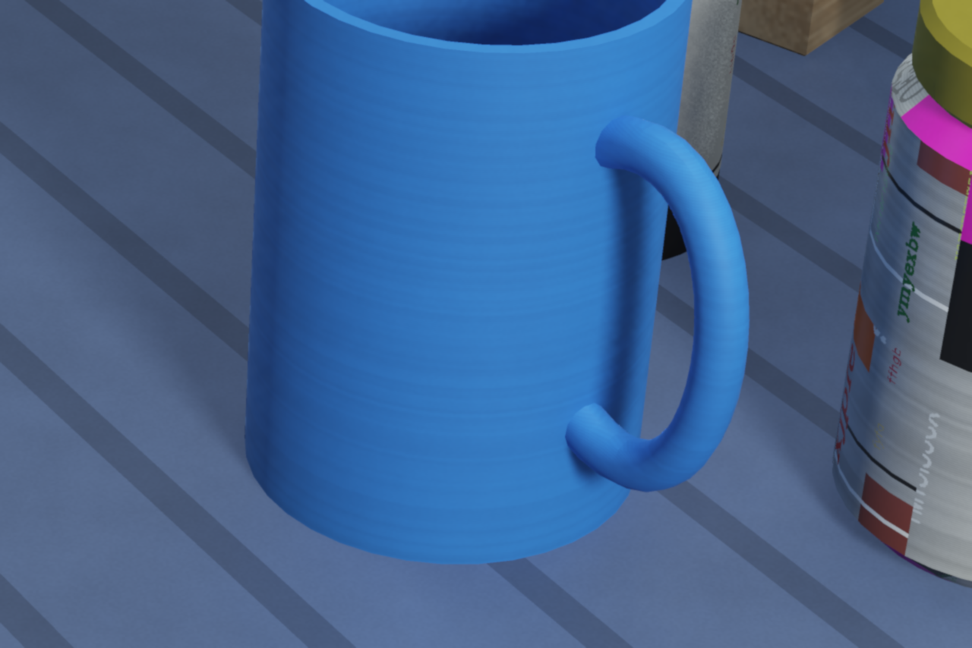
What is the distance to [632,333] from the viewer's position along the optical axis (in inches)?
24.74

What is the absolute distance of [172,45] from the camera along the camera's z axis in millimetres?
810

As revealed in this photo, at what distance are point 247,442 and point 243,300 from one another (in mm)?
61

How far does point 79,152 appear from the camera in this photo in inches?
29.95

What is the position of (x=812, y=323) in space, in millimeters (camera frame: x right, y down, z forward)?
(73, 0, 720)

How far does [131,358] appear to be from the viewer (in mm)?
688

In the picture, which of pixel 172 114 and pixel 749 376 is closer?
pixel 749 376

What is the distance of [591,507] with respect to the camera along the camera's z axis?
643 mm

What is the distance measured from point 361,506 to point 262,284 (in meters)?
0.047

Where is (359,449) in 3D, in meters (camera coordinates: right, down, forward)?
(-0.024, 0.024, 0.624)

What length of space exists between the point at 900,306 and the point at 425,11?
11.6 centimetres

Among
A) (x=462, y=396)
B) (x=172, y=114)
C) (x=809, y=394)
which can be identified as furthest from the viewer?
(x=172, y=114)

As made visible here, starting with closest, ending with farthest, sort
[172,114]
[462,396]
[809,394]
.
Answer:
[462,396] < [809,394] < [172,114]

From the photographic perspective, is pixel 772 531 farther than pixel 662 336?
No

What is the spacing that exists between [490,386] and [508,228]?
0.035m

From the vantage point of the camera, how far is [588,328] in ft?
2.019

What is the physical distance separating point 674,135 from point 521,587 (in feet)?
0.327

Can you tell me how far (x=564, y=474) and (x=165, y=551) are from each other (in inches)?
3.11

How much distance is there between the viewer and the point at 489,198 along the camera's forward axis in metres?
0.590

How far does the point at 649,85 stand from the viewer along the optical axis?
23.45 inches

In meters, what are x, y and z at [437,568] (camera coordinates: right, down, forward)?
(-0.010, 0.048, 0.633)

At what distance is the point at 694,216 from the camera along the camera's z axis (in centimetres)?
57.8
